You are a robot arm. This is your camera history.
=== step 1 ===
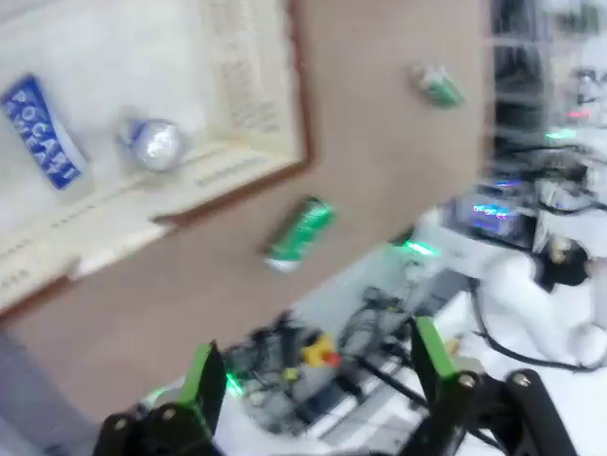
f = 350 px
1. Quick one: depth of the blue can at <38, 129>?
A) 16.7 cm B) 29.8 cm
B
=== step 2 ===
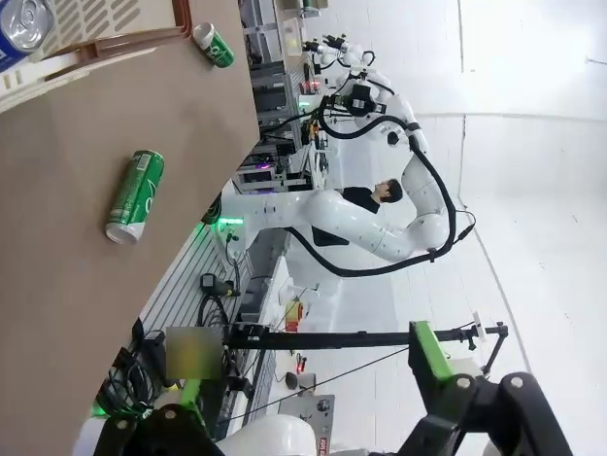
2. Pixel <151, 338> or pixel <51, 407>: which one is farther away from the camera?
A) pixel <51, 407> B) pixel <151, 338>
B
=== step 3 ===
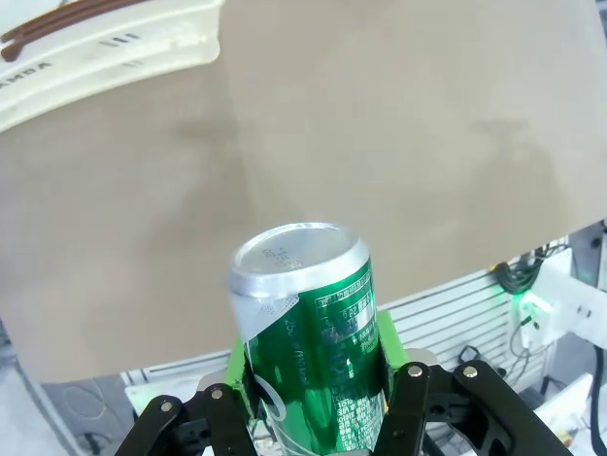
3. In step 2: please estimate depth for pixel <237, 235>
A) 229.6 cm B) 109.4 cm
B
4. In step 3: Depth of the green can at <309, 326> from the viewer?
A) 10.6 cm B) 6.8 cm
A
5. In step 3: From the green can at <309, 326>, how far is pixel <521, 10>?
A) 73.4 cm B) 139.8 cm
A
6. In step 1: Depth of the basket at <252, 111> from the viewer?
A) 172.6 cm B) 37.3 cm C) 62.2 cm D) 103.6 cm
B
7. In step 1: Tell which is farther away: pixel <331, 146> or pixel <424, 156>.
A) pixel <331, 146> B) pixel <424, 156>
B
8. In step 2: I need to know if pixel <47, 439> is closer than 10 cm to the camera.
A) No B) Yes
A
